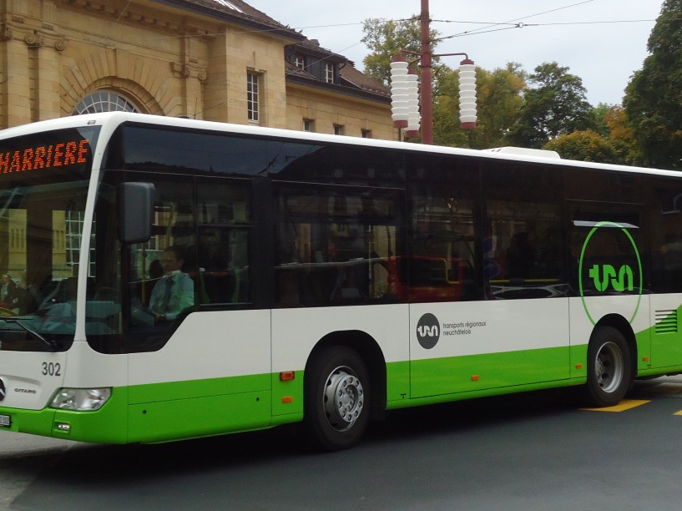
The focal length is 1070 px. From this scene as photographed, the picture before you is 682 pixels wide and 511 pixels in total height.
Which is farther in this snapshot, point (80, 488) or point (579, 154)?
point (579, 154)

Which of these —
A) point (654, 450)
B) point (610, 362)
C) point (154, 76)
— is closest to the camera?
point (654, 450)

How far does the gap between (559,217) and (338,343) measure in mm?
3581

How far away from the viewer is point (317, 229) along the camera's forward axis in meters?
9.31

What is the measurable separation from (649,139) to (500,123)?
14.1 m

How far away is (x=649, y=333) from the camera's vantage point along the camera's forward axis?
1313cm

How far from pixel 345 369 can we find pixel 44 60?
22747 mm

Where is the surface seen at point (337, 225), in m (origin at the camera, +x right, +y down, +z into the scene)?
(-0.03, -0.26, 9.49)

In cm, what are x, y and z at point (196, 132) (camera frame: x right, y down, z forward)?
(-115, -98, 852)

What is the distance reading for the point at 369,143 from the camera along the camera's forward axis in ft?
32.7

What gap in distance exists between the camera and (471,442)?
1009 cm

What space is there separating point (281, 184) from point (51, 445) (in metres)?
3.34

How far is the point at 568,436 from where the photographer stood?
1032cm

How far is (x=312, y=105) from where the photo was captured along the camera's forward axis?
45.4 metres

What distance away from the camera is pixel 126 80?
107 ft

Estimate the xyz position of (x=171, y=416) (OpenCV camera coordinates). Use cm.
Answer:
(-129, 122, 812)

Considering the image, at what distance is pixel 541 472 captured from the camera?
8450 mm

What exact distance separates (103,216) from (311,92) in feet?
124

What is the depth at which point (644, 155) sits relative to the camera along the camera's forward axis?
6498 cm

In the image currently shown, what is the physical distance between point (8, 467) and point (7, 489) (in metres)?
0.98

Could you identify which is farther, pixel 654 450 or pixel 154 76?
pixel 154 76

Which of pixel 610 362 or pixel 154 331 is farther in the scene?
pixel 610 362

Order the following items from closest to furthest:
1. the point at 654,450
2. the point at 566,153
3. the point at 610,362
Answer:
the point at 654,450 → the point at 610,362 → the point at 566,153
